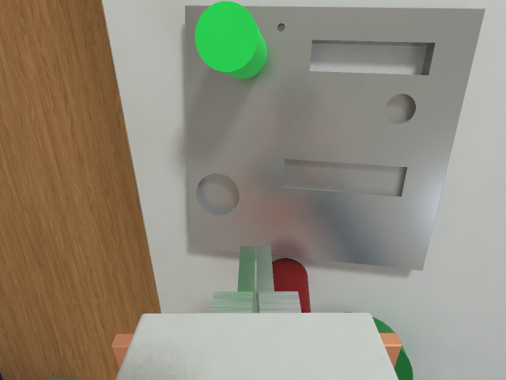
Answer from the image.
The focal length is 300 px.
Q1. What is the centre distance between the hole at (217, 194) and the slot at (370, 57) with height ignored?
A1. 6 inches

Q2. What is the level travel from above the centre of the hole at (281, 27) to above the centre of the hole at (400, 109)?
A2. 4 inches

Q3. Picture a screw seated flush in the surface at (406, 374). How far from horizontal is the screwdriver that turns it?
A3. 90 deg

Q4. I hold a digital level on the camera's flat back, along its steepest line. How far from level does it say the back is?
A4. 18 deg

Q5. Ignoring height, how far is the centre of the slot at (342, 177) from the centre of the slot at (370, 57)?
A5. 4 inches

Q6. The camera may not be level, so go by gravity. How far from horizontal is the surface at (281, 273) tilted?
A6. 90 deg

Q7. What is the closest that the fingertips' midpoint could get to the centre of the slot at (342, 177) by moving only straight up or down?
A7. 3 inches

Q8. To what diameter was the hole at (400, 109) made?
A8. 1 inch

